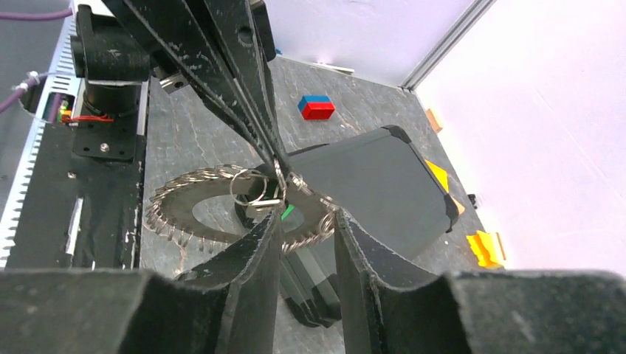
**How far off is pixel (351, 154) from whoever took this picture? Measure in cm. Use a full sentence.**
Pixel (351, 154) sits 49cm from the camera.

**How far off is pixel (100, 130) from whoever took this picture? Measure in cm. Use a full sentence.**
Pixel (100, 130) lies at roughly 43cm from the camera.

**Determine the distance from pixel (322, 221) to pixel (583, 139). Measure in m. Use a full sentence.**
As the crow flies, pixel (322, 221) to pixel (583, 139) is 0.65m.

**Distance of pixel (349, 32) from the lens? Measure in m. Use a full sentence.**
Along the camera's viewing axis, pixel (349, 32) is 0.81m out.

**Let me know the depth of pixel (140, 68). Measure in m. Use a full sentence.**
In camera coordinates, pixel (140, 68) has a depth of 0.38m.

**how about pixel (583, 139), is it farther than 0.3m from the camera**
Yes

